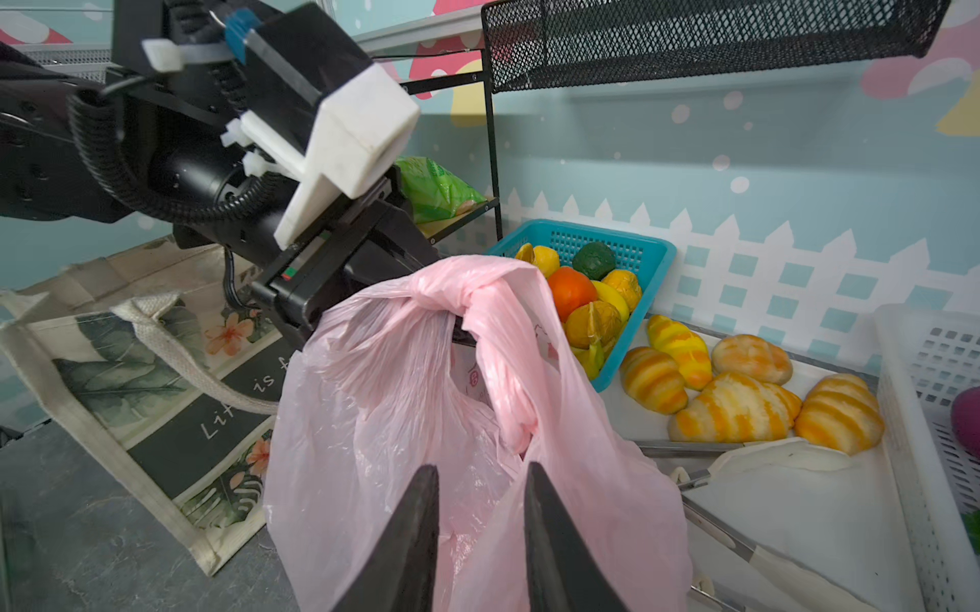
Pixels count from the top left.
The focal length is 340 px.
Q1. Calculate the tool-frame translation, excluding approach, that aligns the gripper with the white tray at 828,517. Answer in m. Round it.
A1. Shift 0.32 m right and 0.22 m down.

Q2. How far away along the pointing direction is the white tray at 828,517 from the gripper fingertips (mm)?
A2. The white tray at 828,517: 126 mm.

